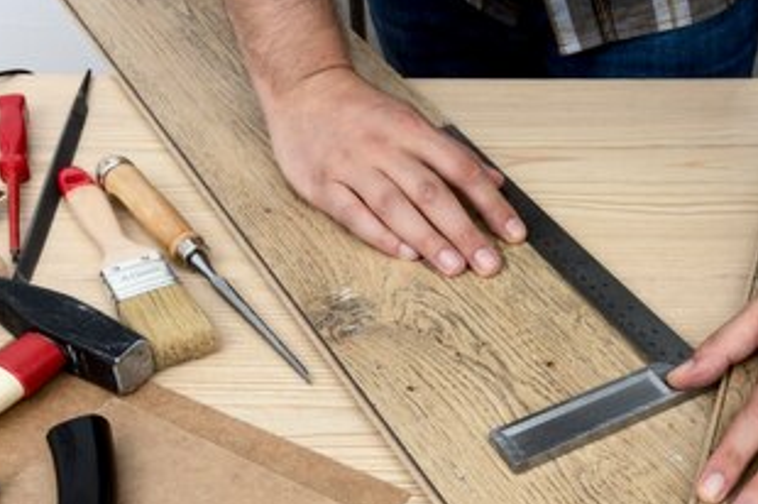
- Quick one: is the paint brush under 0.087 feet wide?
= no
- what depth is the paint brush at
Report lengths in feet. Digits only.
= 4.1
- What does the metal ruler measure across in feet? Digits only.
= 0.5
